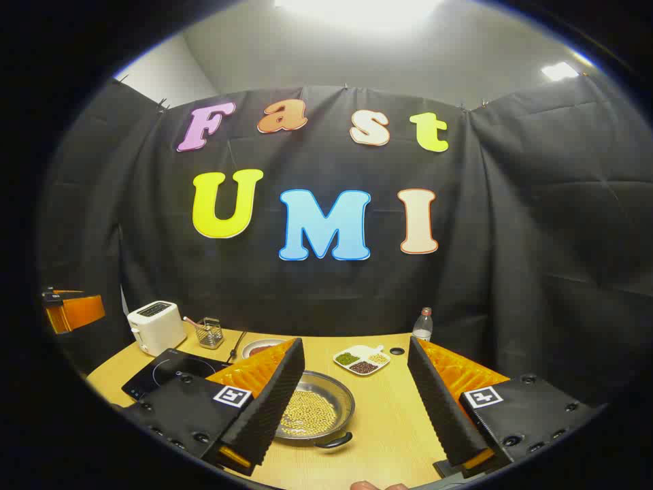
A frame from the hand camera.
Query: From this vantage point, how far off is pixel x=539, y=252?
Result: 51.1 cm
Query: What's the camera depth reading for the pot at x=313, y=412?
Result: 37.8 cm
Query: Camera-to-pixel x=389, y=320 range?
Result: 84.9 cm
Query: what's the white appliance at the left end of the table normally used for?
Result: toasting bread
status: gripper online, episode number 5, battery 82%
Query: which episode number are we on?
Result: we're on episode number 5.
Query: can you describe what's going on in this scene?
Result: a two-jawed gripper with black and orange fingers is held over a light wooden table with a pan of yellowish beans or grains, a divided white dish, a toaster and a bottle on it. behind the table hangs a black curtain with big colourful letters spelling "fast umi". the view is through a round fisheye lens with dark edges.
Query: Please compute the straight-line distance between pixel x=539, y=252 and the pot at x=313, y=412.
Result: 93.2 cm
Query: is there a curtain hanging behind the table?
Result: yes, a black one
